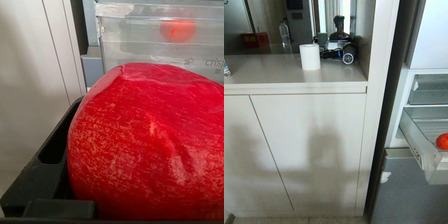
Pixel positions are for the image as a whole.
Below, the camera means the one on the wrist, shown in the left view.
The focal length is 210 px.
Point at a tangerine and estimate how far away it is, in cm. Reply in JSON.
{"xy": [177, 29], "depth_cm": 32.7}
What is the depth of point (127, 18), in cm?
31.6
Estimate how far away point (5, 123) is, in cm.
86.1
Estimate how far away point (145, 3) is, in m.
0.304
